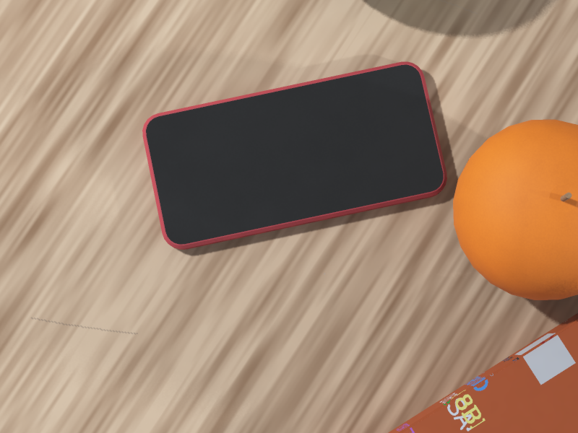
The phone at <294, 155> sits 55.5 cm from the camera.
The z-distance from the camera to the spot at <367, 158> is 55.4 cm.
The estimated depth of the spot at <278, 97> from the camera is 55.8 cm.
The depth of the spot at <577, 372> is 52.2 cm.
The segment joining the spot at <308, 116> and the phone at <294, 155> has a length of 2.1 cm.
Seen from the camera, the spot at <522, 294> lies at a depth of 50.9 cm.
